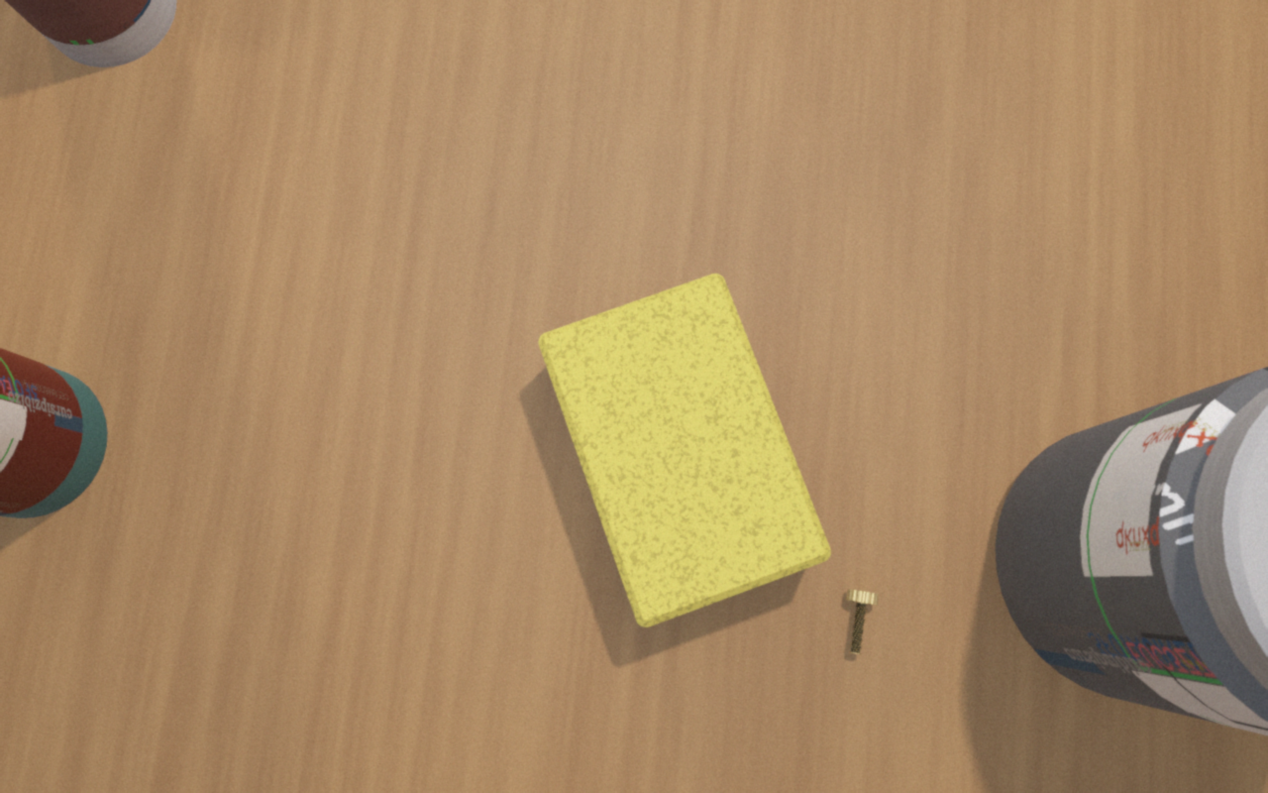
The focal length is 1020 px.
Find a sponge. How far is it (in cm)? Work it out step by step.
Pixel: (683, 450)
Edges: (629, 303), (736, 593)
Span in the image = √((736 − 629)² + (593 − 303)²) = 309 px
True span ≈ 8.9 cm
Depth = focal length × true span / span in the image = 1020 × 8.9 / 309 = 29.4 cm
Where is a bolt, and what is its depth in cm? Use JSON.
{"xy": [860, 616], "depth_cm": 31.2}
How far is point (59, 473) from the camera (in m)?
0.308
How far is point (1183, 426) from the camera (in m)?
0.223
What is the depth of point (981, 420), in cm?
32.8
